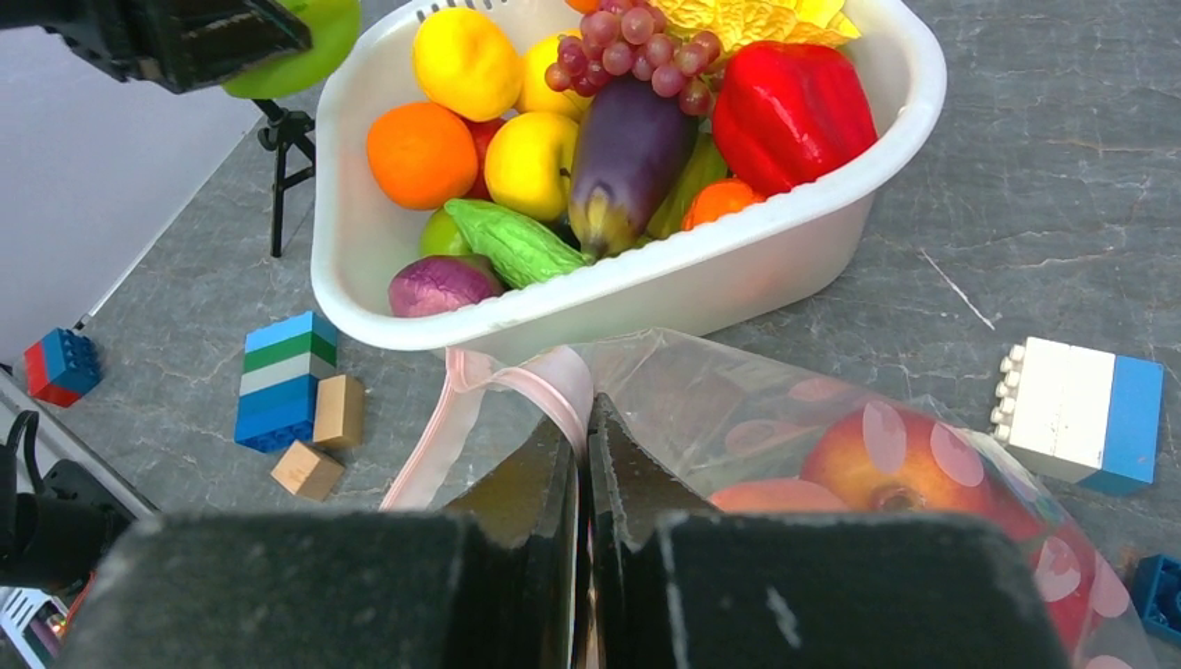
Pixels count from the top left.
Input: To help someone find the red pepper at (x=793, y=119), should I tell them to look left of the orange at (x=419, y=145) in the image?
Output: no
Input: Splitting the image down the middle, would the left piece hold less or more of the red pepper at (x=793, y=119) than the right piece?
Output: less
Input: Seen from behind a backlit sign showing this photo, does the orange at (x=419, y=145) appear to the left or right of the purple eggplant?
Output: right
